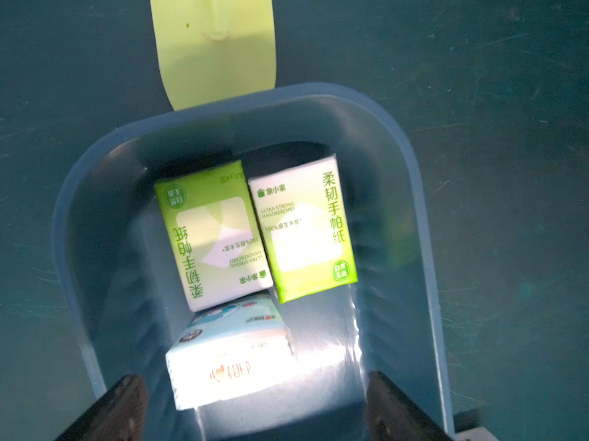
I need the width of the light blue packet.
2.2 inches.
Is the yellow-green toy trowel or is the light blue packet the farther one from the camera?
The yellow-green toy trowel.
what is distance between the light blue packet at pixel (231, 363) and the yellow-green toy trowel at pixel (215, 41)
6.4 inches.
